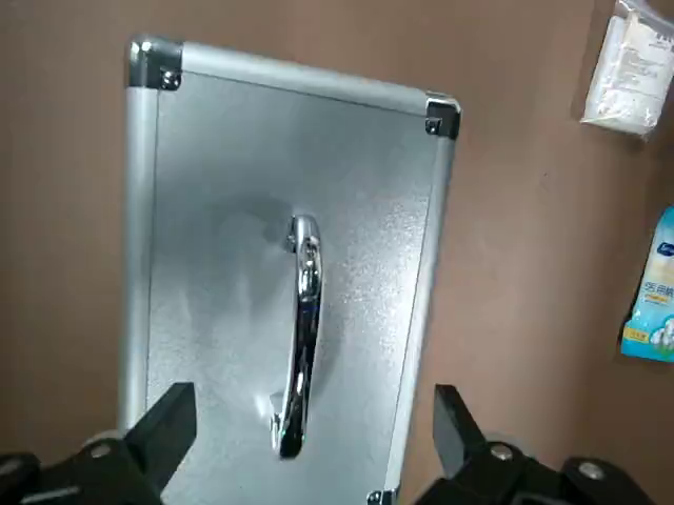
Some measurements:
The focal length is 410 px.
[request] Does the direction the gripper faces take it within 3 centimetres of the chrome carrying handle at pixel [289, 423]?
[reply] Yes.
